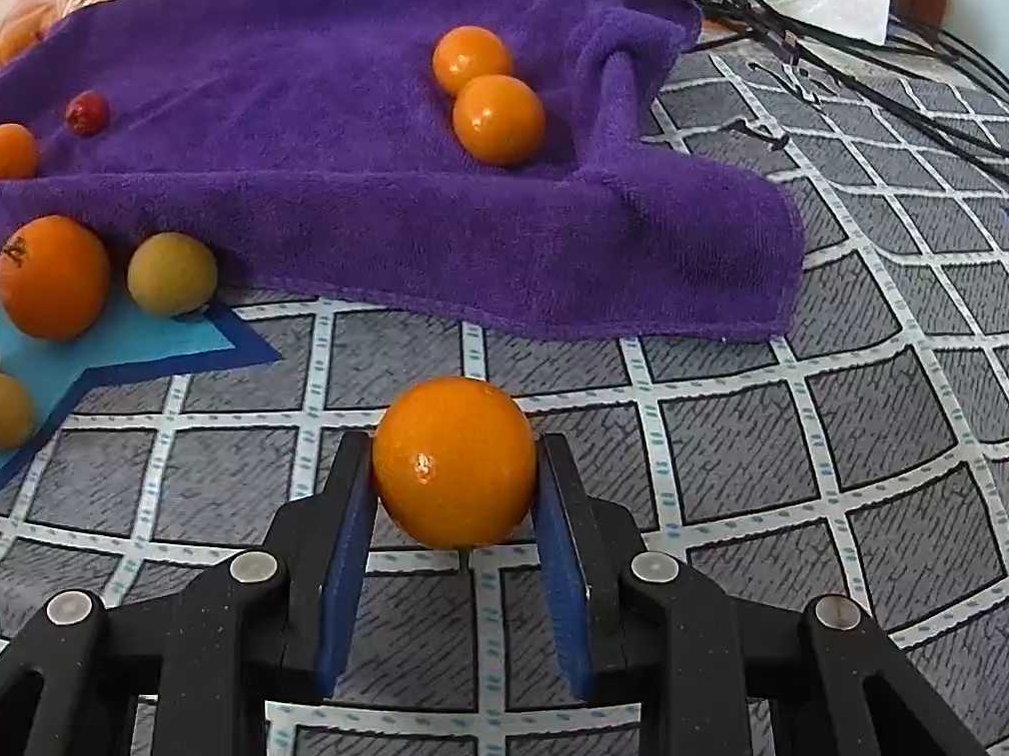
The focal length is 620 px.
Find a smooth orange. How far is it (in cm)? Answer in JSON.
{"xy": [455, 450], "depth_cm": 9.9}
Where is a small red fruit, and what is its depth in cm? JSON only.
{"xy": [89, 112], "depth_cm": 25.0}
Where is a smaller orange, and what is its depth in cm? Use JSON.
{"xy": [500, 121], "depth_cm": 19.6}
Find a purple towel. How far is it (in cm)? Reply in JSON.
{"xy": [278, 126], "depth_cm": 24.1}
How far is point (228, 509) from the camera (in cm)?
13.5
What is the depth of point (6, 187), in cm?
18.0
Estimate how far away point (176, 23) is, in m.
0.319
